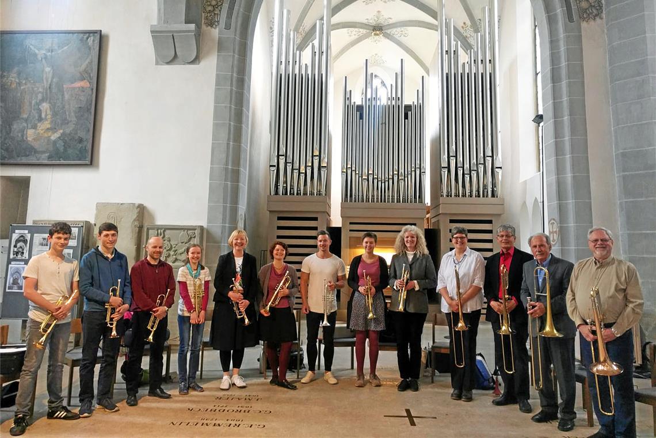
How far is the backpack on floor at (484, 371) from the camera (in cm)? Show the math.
Endpoints: (481, 353), (481, 389)
True size: about 33.9 cm
Apparent size = 389 - 353 = 36 px
Focal length: about 440 px
Distance from the camera = focal length * true size / apparent size = 440 * 33.9 / 36 = 414.3 cm
